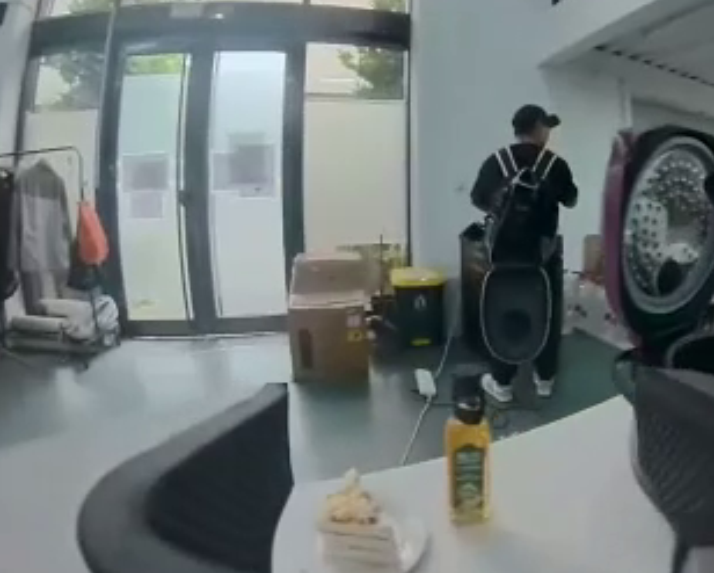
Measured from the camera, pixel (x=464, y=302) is 253.7 centimeters away.
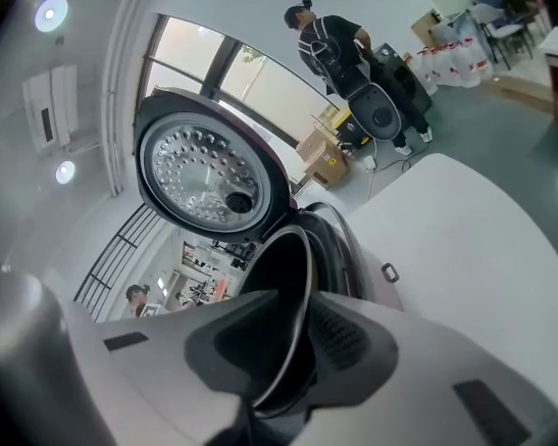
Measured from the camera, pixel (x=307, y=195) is 287.8 centimeters away.
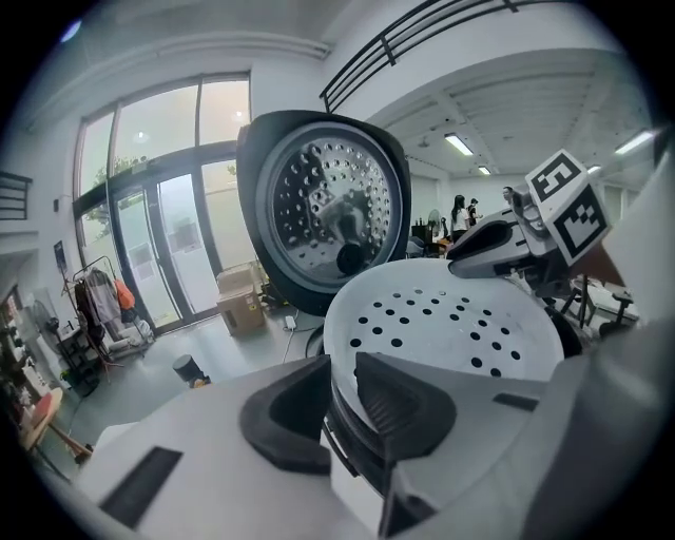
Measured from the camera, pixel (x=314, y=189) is 17.9 centimeters away.
